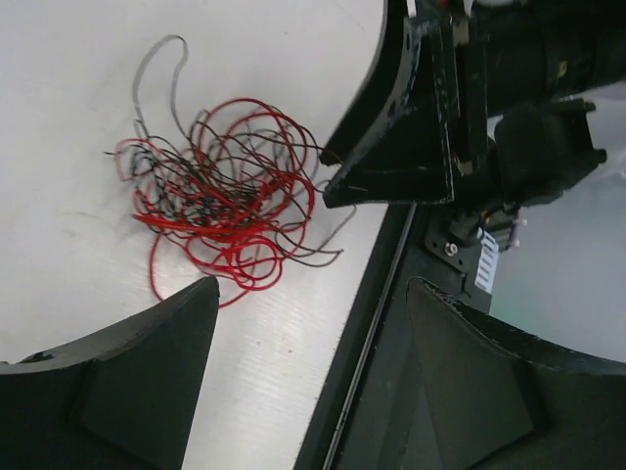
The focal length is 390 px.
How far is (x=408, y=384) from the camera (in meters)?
0.372

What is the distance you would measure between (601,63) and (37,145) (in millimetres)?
355

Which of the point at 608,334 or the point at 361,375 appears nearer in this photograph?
the point at 361,375

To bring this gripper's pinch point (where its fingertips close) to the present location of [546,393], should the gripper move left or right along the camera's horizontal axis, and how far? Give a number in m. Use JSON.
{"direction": "right", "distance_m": 0.038}

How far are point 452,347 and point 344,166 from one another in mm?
153

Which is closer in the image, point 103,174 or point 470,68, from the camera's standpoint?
point 470,68

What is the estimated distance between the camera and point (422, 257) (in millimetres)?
414

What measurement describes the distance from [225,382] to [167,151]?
193mm

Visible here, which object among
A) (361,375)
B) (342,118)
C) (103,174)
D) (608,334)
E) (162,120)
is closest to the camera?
(342,118)

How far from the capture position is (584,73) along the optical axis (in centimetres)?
19.4

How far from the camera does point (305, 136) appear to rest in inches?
15.03

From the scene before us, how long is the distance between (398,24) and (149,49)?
220mm

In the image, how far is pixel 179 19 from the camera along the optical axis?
0.346 metres

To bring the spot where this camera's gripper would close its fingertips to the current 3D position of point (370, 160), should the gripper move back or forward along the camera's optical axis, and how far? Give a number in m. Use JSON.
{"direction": "forward", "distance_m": 0.075}

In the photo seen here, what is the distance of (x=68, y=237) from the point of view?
0.893 ft

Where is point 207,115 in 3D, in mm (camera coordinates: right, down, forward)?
(-95, -112, 339)

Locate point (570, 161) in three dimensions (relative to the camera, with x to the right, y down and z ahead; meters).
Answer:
(0.218, -0.068, 0.324)

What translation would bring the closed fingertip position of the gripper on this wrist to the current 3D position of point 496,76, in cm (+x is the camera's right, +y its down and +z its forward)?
(9.4, -10.1, 4.5)

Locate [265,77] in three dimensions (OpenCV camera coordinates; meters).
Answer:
(-0.049, -0.160, 0.375)

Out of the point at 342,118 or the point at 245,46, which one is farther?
the point at 245,46

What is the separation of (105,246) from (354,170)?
0.191m

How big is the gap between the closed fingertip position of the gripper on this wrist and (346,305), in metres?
0.222

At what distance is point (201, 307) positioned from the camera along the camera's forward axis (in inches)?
5.03

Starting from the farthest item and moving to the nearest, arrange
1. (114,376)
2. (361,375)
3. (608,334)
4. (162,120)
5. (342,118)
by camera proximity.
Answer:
1. (608,334)
2. (361,375)
3. (162,120)
4. (342,118)
5. (114,376)

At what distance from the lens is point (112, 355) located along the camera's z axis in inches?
2.95

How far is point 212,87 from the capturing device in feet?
1.138
